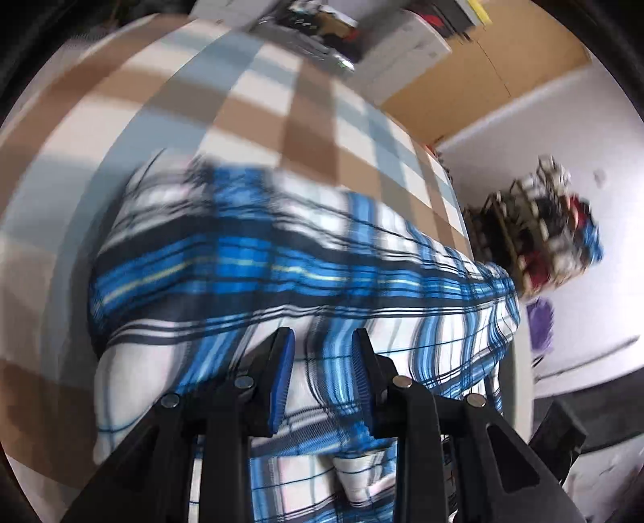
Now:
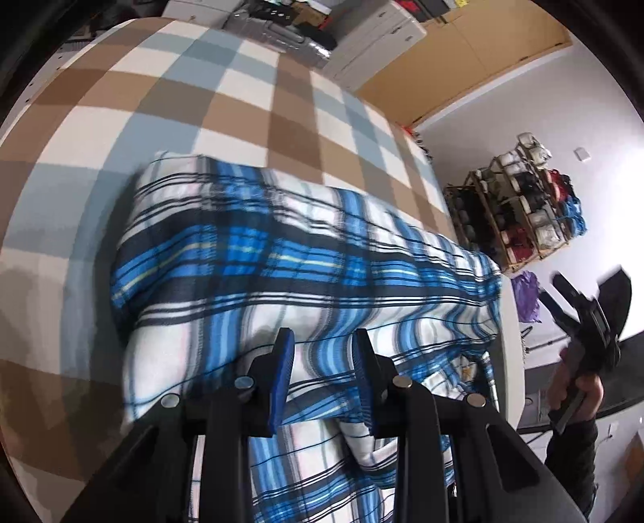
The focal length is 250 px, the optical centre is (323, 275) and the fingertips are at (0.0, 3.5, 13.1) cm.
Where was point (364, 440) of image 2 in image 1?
[358, 476]
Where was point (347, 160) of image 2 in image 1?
[366, 173]
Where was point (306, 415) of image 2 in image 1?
[302, 450]
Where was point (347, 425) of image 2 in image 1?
[342, 461]
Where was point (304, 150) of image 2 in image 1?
[319, 159]
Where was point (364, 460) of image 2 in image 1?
[356, 495]
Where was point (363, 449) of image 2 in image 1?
[356, 485]
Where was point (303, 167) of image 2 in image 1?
[316, 176]
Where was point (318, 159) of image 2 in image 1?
[334, 170]
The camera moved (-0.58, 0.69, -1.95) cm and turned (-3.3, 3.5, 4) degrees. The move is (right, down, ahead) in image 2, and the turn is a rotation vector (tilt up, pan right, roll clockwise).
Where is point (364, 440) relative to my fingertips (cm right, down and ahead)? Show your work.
Match in image 1: (358, 476)
Lens distortion: too large to triangulate
Depth ≈ 15.6 cm
Right of the camera ≈ 3.1 cm
Down from the camera ≈ 12.4 cm
From the fingertips = (right, down, depth) − fingertips = (3.1, 12.4, 15.6) − (0.0, 3.5, 13.1) = (3.1, 8.9, 2.5) cm
Would closing now pinch that exact spot? no
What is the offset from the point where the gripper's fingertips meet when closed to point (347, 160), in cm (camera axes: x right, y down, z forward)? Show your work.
Match in image 1: (366, 173)
Lens distortion: small
With the camera's turn undone = (366, 173) rotated by (3.3, -3.5, -4) degrees = (344, 154)
Parallax in y = 154 − 160 = -6 px, too small to triangulate
Depth ≈ 29.8 cm
Right of the camera ≈ 3.2 cm
Down from the camera ≈ -15.0 cm
From the fingertips = (right, down, depth) − fingertips = (3.2, -15.0, 29.8) − (0.0, 3.5, 13.1) = (3.2, -18.5, 16.7) cm
Would closing now pinch that exact spot? no
